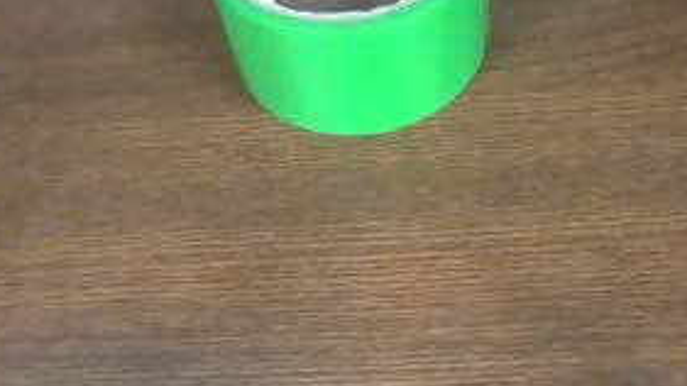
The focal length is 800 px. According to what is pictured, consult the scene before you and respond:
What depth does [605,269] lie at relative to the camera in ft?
0.73

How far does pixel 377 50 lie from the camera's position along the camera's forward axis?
0.735 ft

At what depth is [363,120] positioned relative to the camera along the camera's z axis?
252 mm

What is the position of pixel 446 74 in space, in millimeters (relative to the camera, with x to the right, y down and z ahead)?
(32, -37, 247)

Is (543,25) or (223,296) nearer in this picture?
(223,296)

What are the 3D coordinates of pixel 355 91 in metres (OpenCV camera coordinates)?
(0.004, -0.031, 0.240)

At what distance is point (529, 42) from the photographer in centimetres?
27.0

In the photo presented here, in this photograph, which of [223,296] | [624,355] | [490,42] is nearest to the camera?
[624,355]

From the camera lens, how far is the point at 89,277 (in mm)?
244

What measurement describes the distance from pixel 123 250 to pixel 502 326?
0.380ft

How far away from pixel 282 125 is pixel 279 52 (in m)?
0.04

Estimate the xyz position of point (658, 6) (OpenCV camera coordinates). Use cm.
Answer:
(11.0, -6.6, 27.1)

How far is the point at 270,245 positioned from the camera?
9.50 inches

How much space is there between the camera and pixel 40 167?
0.27 meters

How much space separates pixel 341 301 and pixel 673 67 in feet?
0.44

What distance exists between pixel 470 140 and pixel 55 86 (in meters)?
0.15

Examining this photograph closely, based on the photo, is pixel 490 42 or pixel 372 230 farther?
pixel 490 42

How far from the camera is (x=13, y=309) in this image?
241mm

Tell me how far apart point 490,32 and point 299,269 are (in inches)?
4.27

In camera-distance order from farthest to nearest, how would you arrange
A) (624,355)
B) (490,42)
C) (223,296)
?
(490,42)
(223,296)
(624,355)

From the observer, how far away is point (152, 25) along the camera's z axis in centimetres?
29.6

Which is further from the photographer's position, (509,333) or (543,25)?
(543,25)
